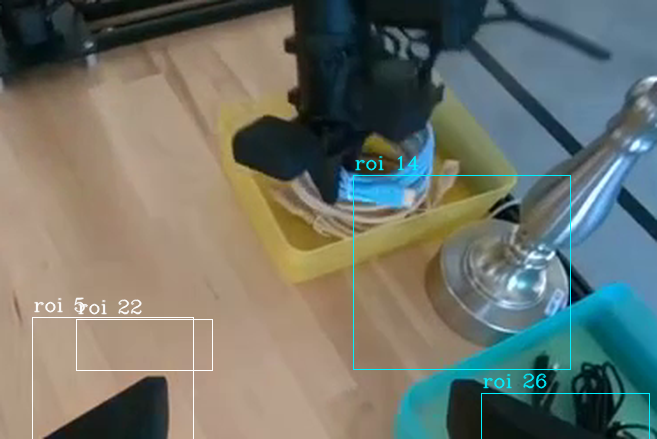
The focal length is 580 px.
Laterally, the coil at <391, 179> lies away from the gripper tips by 4.1 in to the right.
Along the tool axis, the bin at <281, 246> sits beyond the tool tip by 16.4 in.
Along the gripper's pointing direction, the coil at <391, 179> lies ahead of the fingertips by 16.8 in.
